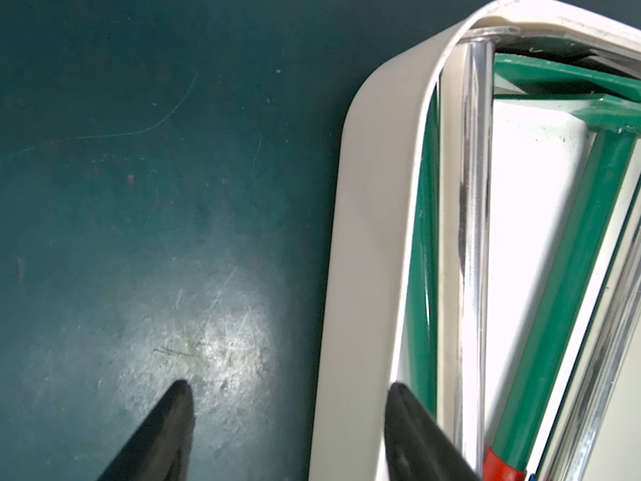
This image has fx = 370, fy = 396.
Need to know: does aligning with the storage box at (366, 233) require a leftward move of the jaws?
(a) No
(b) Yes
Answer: a
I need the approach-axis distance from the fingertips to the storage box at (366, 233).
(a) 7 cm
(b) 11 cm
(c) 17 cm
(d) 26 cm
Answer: a
